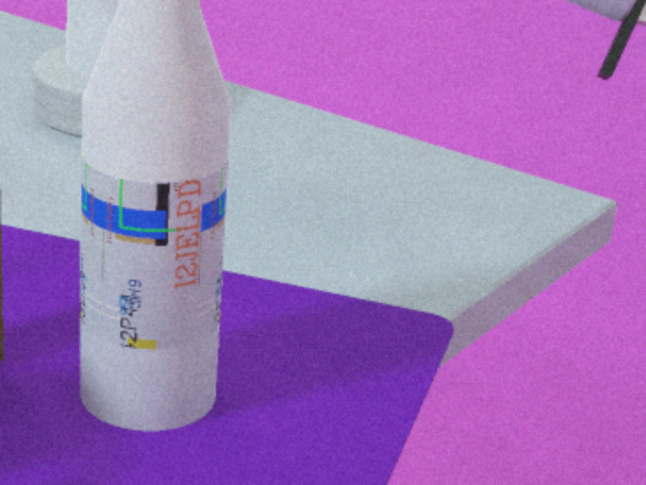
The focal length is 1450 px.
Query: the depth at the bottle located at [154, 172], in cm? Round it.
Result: Around 56cm
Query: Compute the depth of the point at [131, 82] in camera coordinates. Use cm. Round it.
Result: Around 55cm
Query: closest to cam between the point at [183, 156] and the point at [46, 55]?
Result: The point at [183, 156]
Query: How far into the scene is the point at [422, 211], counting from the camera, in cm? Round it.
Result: Around 84cm
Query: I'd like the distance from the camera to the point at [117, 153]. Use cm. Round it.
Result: Around 56cm
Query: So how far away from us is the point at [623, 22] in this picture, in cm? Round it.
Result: Around 81cm
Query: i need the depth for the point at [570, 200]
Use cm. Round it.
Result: Around 87cm
